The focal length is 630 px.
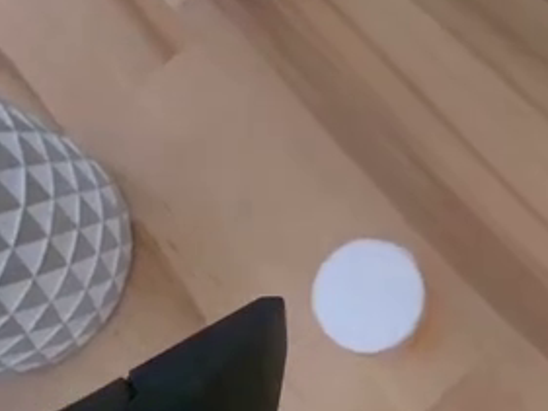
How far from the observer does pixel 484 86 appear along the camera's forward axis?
0.325 metres

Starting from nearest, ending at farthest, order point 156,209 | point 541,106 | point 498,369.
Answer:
point 498,369 < point 541,106 < point 156,209

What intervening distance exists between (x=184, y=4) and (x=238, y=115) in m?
0.083

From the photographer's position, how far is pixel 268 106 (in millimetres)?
361

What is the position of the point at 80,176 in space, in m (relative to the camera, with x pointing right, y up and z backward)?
(-0.088, 0.014, -0.324)

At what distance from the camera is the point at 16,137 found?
0.288 metres

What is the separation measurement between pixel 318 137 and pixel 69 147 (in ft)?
0.403

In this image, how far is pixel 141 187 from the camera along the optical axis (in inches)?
14.61

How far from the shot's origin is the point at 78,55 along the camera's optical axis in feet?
1.338

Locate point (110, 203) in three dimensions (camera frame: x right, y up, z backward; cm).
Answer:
(-7.9, 0.1, -34.2)

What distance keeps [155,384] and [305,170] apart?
0.273 metres

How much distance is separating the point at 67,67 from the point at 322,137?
0.165 meters

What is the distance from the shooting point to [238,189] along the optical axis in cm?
35.3

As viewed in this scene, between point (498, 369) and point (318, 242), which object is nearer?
point (498, 369)

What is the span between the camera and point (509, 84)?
32.1cm

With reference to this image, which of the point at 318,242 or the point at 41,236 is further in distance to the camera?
the point at 318,242

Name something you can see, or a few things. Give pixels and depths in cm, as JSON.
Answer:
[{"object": "white-capped bottle", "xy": [367, 297], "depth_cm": 24.8}]

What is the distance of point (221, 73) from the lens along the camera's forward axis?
37.6 cm
